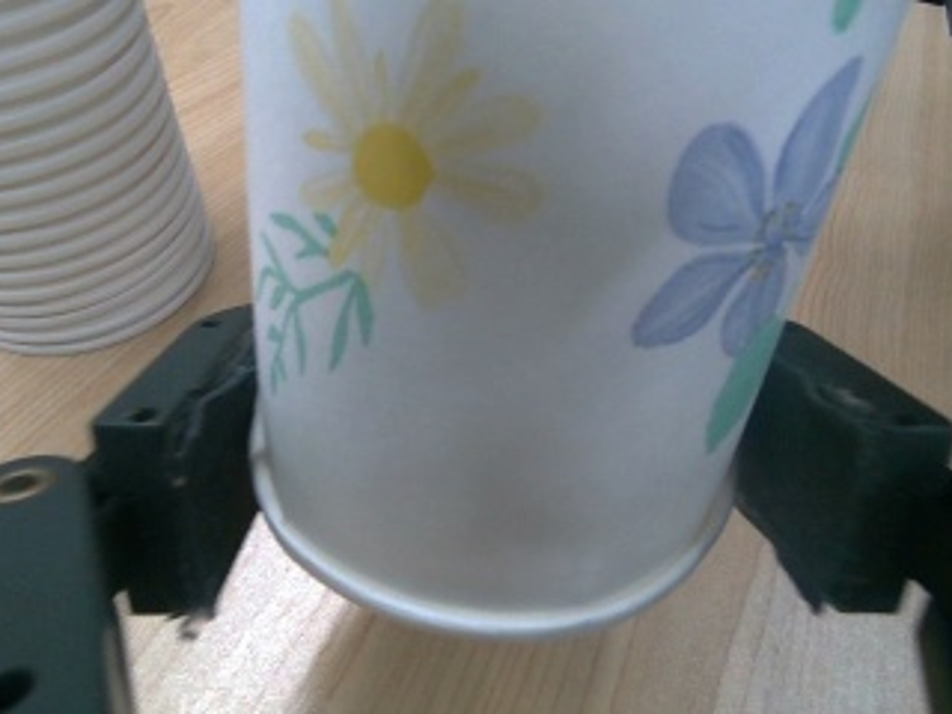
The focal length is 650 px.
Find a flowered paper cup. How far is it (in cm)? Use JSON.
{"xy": [545, 171], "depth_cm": 5.0}
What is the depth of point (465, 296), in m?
0.056
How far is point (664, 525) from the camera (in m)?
0.076
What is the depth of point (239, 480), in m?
0.085
